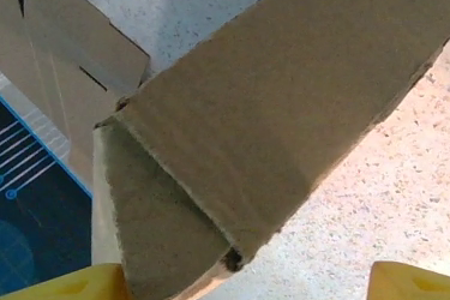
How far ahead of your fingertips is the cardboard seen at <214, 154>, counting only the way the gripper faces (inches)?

0.5 in.

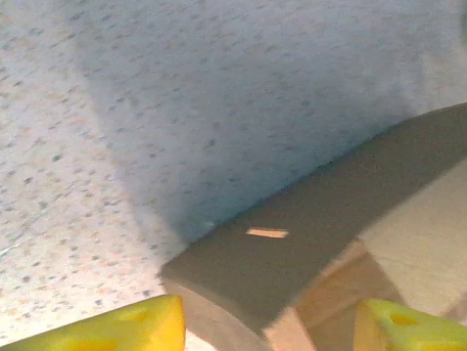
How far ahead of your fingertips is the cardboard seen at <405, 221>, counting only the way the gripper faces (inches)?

2.4 in.

